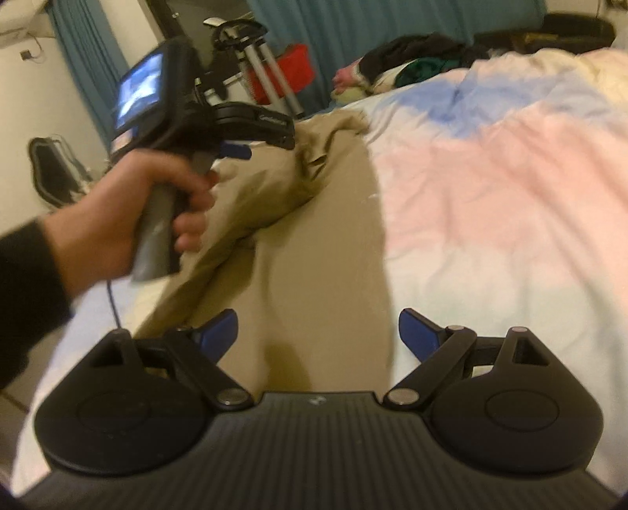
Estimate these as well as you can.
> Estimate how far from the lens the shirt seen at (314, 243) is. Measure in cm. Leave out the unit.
25.2
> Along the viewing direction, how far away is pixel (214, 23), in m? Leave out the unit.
0.810
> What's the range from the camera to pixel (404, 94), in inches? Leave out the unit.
17.9
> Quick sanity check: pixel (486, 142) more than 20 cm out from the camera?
yes
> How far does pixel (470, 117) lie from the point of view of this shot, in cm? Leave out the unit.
32.6
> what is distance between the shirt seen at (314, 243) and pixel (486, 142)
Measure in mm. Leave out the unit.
225
